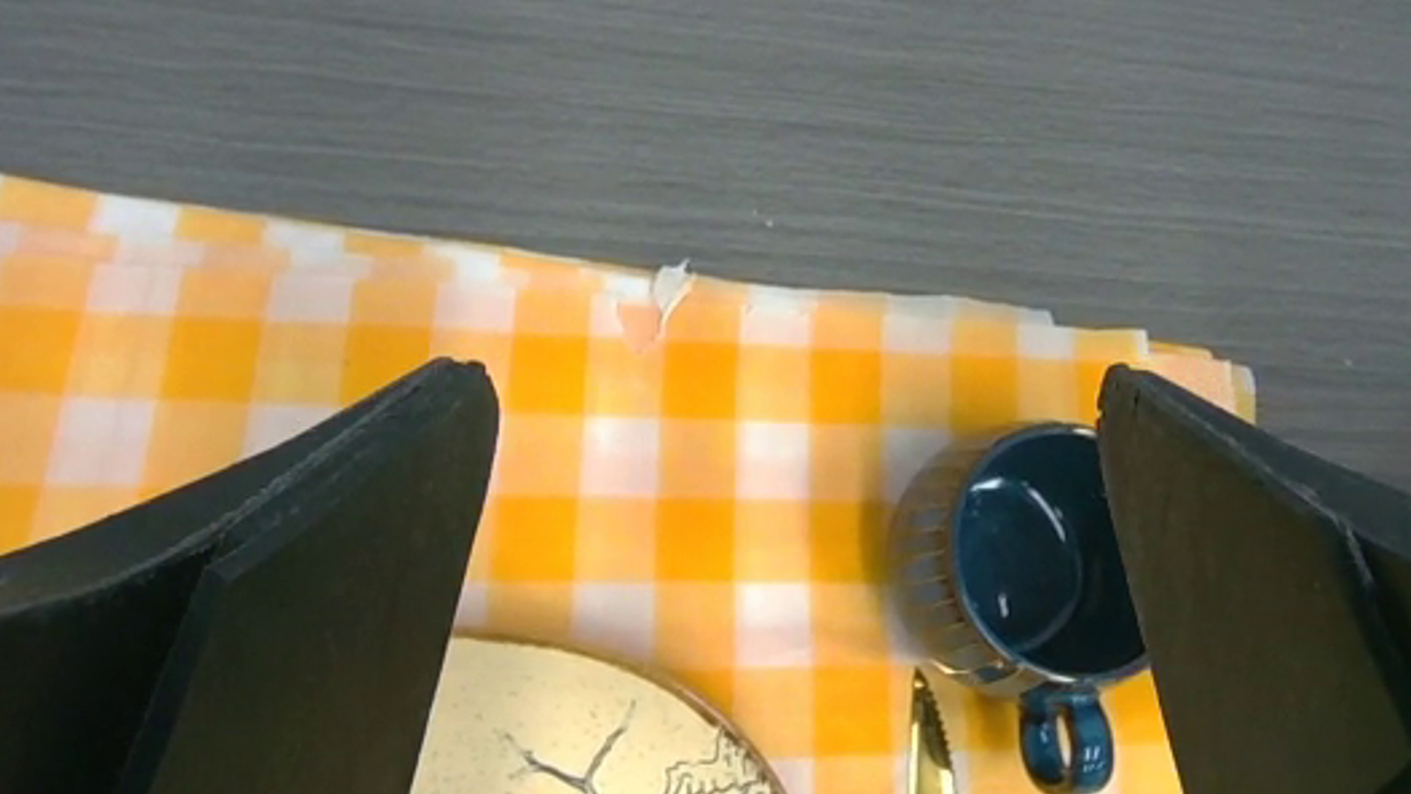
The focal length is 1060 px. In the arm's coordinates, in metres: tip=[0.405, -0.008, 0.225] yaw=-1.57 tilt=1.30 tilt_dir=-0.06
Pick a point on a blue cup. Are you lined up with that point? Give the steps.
Blue cup: pixel (1004, 551)
Where the gripper would land if lowered vertically: (663, 574)
Offset right in the image ≈ 0.113 m
Offset up in the image ≈ 0.010 m
Image right, in the arm's axes = (cos(yaw), sin(yaw)) = (cos(-1.57), sin(-1.57)) = (0.001, -1.000)
Image up, in the arm's axes = (-sin(yaw), cos(yaw)) = (1.000, 0.001)
Move = offset right × image right + offset up × image up = 0.113 × (0.001, -1.000) + 0.010 × (1.000, 0.001) = (0.010, -0.113) m
Goal = tip + move = (0.405, -0.008) + (0.010, -0.113) = (0.415, -0.121) m
Distance to move = √(0.010² + (-0.113)²) = 0.113 m
Lined up (within 0.02 m)? 0.113 ≥ 0.02, so no
